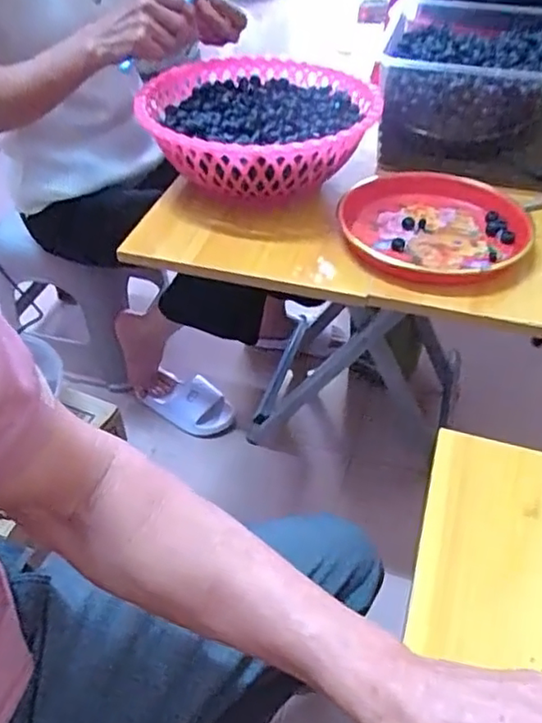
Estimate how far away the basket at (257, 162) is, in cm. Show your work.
Opposite edges: (134, 96), (378, 121)
Physical size ~ 31.7 cm
Size in the image = sqrt((378 - 134)**2 + (121 - 96)**2) = 245 px
Focal length ~ 610 px
Distance from the camera = focal length * physical size / size in the image = 610 * 31.7 / 245 = 78.9 cm
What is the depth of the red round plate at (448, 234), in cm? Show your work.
Opposite edges: (338, 218), (534, 238)
Physical size ~ 23.3 cm
Size in the image = sqrt((534 - 338)**2 + (238 - 218)**2) = 197 px
Distance from the camera = focal length * physical size / size in the image = 610 * 23.3 / 197 = 72.1 cm
